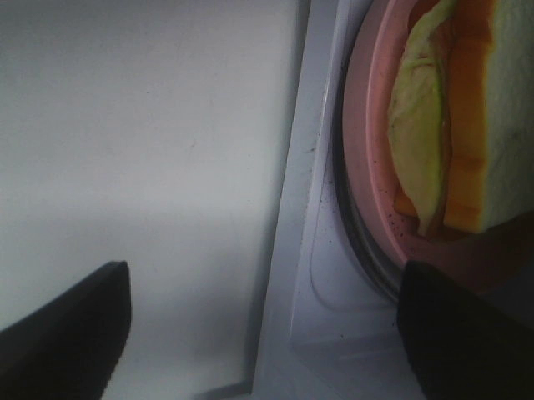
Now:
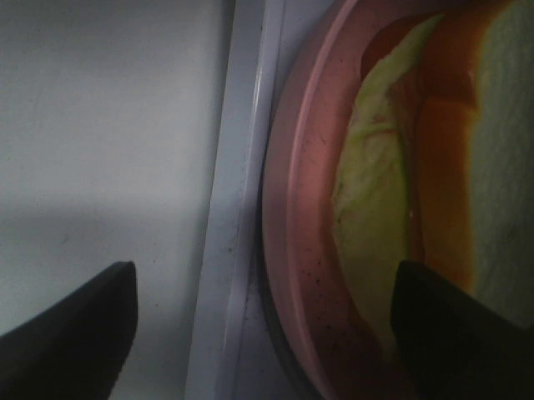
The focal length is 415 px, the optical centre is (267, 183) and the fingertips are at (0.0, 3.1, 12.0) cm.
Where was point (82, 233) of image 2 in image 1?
[204, 140]
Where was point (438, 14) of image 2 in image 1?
out of view
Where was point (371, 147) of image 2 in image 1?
[417, 76]
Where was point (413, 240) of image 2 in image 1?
[445, 142]
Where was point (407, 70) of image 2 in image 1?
[444, 21]
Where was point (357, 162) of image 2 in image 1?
[407, 86]
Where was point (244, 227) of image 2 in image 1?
[323, 134]
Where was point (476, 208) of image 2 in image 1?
[490, 112]
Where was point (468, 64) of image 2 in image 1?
[486, 14]
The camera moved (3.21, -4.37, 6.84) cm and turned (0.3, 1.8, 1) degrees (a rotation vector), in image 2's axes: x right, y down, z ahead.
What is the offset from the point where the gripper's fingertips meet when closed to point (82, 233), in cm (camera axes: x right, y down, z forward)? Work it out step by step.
Match in image 1: (204, 140)
Lens distortion: small
Corrected for the turn = (204, 140) rotated by (-0.3, -1.8, -1) degrees = (190, 143)
Disparity in x = 190 − 82 = 108 px
Pixels from centre = 190 − 267 = -77 px
Depth = (focal length × move right − pixels from centre × move ahead) ÷ disparity = (415 × 3.21 − (-77) × 6.84) ÷ 108 = (1332.15 − (-526.68)) ÷ 108 = 1858.83 ÷ 108 = 17.2 cm
Right of the camera = (x − centre x) × depth ÷ focal length = (82 − 267) × 17.2 ÷ 415 = -7.7 cm
Down from the camera = (y − centre y) × depth ÷ focal length = (233 − 183) × 17.2 ÷ 415 = 2.1 cm
From the fingertips = (right, down, depth) − fingertips = (-7.7, 2.1, 17.2) − (0.0, 3.1, 12.0) = (-7.7, -1.0, 5.2) cm
If I closed now, would that point be between the fingertips? no
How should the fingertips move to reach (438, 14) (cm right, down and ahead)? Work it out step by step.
Match in image 1: out of view, so can't triangulate
Estimated depth ≈ 15.4 cm
Right of the camera = (x − centre x) × depth ÷ focal length = (438 − 267) × 15.4 ÷ 415 = 6.3 cm
Down from the camera = (y − centre y) × depth ÷ focal length = (14 − 183) × 15.4 ÷ 415 = -6.3 cm
From the fingertips = (right, down, depth) − fingertips = (6.3, -6.3, 15.4) − (0.0, 3.1, 12.0) = (6.3, -9.4, 3.4) cm
If I closed now, would that point be between the fingertips? no
